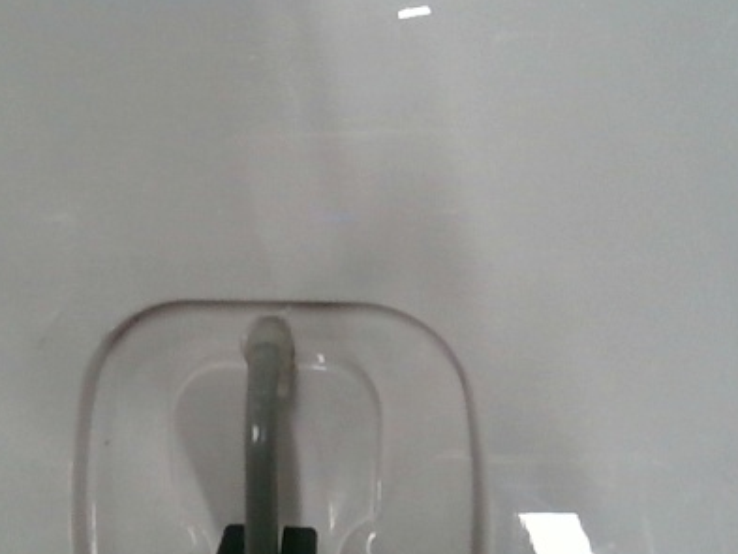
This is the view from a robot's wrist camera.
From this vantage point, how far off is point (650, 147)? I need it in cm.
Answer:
About 15.9 centimetres
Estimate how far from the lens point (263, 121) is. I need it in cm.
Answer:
About 15.2 centimetres
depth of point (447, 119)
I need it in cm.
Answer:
About 15.4 centimetres
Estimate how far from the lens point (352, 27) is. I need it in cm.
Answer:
About 15.1 centimetres
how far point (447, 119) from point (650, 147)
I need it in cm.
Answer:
About 4.3 centimetres
